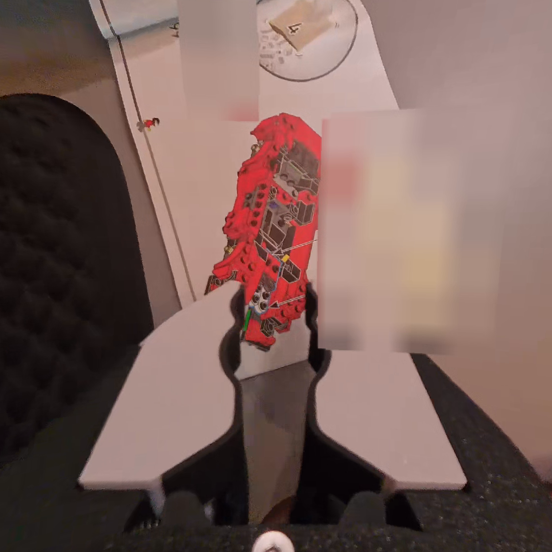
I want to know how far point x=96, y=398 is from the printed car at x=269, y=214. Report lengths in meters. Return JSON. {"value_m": 0.116}
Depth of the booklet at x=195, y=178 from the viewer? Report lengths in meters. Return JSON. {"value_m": 0.178}
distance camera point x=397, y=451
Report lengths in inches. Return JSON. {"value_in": 2.5}
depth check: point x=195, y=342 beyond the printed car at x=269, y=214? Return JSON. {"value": false}
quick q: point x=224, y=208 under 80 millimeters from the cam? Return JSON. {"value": false}
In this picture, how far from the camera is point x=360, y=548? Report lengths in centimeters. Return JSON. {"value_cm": 4.7}
